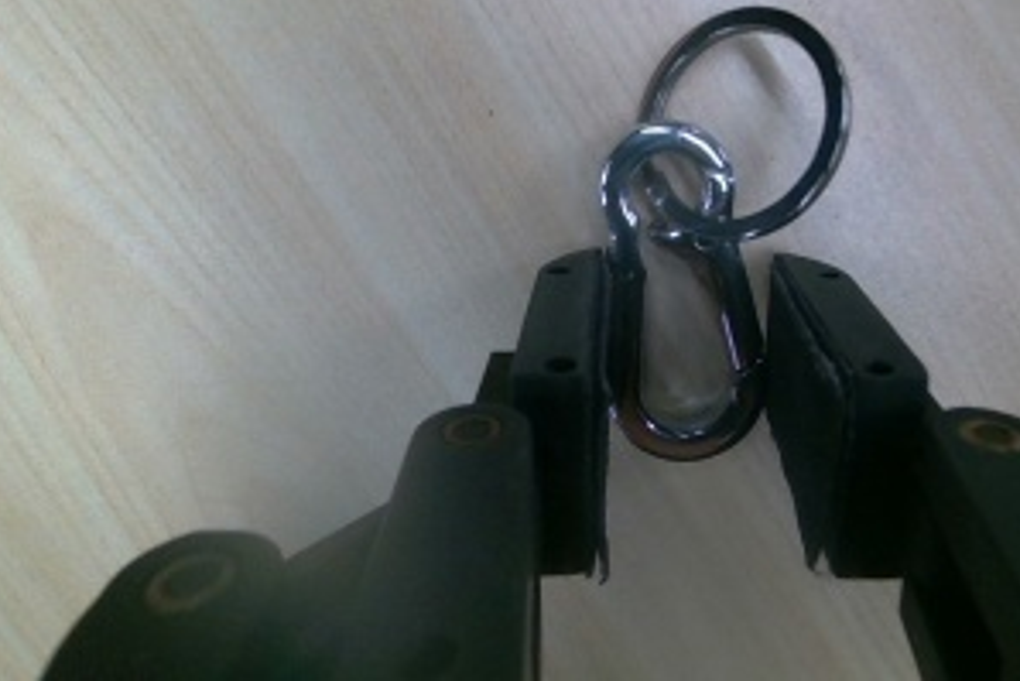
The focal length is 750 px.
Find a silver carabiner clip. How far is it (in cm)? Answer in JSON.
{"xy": [699, 230], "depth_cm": 8.8}
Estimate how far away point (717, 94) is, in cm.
10.5
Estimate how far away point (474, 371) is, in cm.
11.2
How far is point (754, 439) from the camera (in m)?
0.110
